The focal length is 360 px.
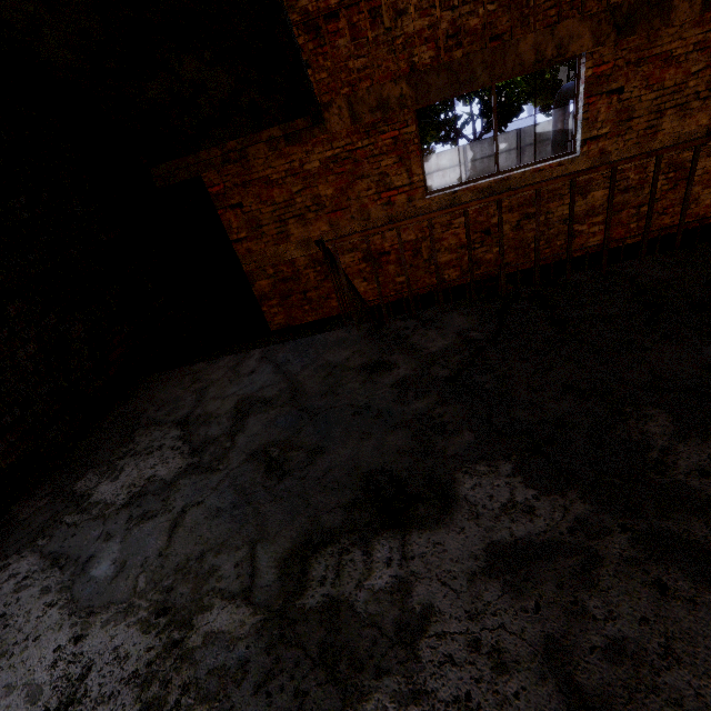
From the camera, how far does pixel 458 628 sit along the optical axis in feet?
3.97

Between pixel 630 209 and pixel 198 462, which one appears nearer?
pixel 198 462

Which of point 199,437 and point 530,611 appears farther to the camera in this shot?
point 199,437

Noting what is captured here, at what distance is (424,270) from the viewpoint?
279 inches

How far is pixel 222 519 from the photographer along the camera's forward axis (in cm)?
184

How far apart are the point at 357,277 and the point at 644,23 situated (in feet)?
16.3

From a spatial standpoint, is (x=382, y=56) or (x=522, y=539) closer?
(x=522, y=539)

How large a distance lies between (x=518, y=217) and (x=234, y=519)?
6.83 metres

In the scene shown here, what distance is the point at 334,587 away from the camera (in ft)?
4.67

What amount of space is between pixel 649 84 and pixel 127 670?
342 inches

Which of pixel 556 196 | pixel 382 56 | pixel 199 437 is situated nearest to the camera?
pixel 199 437

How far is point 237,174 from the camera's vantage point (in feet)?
20.2

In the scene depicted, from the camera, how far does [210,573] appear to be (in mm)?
1610

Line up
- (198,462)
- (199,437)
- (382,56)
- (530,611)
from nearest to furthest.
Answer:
(530,611), (198,462), (199,437), (382,56)

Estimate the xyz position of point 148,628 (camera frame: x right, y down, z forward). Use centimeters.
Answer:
(-86, 114, 148)

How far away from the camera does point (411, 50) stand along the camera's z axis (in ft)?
17.3

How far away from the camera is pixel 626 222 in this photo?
21.6 feet

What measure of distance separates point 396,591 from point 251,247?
21.6 ft

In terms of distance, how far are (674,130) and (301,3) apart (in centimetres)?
616

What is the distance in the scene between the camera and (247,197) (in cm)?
635

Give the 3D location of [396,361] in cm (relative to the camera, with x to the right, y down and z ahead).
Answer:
(30, 4, 260)

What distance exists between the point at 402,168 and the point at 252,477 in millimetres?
5813

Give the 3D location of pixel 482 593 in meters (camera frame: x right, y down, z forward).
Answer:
(0.45, 0.85, 1.27)
